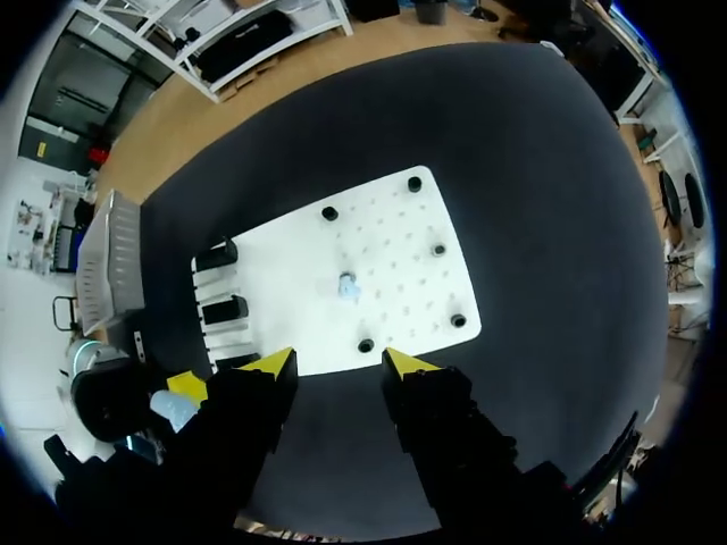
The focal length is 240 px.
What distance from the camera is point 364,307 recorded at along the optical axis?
206 millimetres

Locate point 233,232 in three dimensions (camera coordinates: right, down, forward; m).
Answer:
(-0.134, -0.039, 0.257)

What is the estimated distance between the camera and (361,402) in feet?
0.665

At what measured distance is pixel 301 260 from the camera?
0.225m

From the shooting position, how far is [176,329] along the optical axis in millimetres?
276

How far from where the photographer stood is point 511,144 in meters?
0.184

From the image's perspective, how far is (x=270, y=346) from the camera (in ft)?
0.740

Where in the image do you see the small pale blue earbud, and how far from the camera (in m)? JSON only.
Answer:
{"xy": [349, 285], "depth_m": 0.200}

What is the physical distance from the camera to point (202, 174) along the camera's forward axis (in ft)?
0.946

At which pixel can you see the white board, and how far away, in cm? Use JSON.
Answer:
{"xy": [392, 243], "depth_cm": 20.5}

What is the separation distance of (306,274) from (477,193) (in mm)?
177

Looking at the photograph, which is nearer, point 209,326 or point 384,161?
point 384,161

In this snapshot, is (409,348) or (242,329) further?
(242,329)

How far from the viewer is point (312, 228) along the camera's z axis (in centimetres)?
22.6

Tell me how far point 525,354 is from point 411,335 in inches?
4.55

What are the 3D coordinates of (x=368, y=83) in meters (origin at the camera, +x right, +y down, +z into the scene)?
(0.025, -0.222, 0.232)

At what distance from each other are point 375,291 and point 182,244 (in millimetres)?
277

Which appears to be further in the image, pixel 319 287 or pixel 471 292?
pixel 319 287

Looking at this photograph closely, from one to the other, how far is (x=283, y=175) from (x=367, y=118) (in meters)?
0.112
